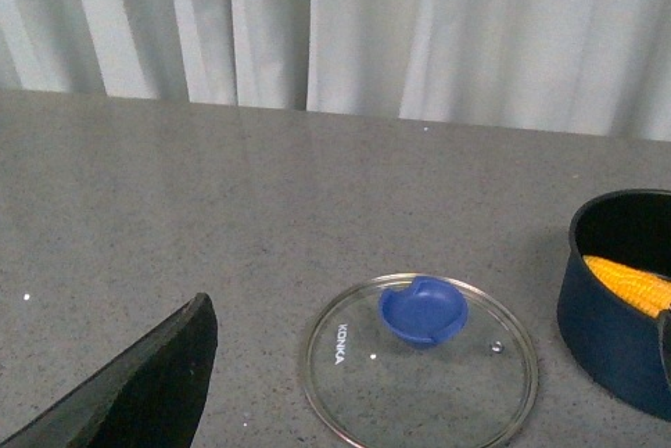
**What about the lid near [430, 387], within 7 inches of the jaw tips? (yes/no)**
No.

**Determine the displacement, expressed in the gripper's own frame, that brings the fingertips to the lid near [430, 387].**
Right by 1.0 inches, then down by 9.2 inches, then forward by 7.4 inches.

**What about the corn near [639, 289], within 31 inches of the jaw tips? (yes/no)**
Yes.

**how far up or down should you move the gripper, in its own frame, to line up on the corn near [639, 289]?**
Down by 6.8 inches.

